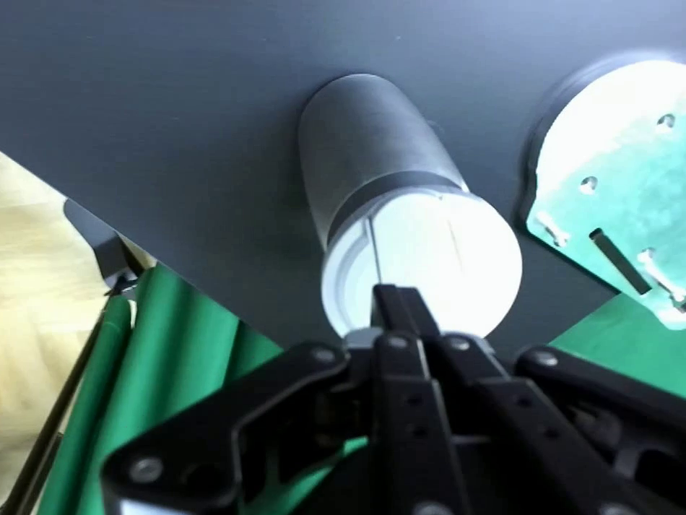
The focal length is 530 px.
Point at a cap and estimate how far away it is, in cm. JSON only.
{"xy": [444, 248], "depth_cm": 21.2}
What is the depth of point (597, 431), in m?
0.109
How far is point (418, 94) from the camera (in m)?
0.423
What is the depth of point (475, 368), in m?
0.117
